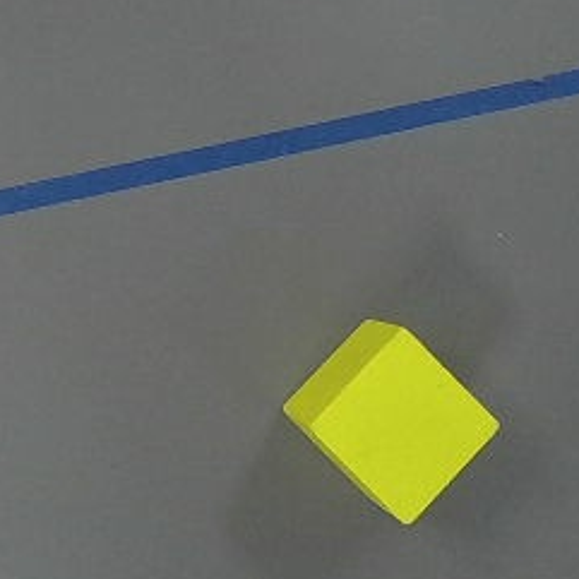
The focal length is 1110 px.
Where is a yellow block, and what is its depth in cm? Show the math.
Pixel: (390, 414)
Edges: (330, 356), (453, 478)
Size in the image = √((453 − 330)² + (478 − 356)²) = 173 px
Real size ≈ 6.3 cm
Depth = focal length × real size / size in the image = 1110 × 6.3 / 173 = 40.4 cm
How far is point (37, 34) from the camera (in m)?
0.44
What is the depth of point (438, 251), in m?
0.45
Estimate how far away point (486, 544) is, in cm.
44.1
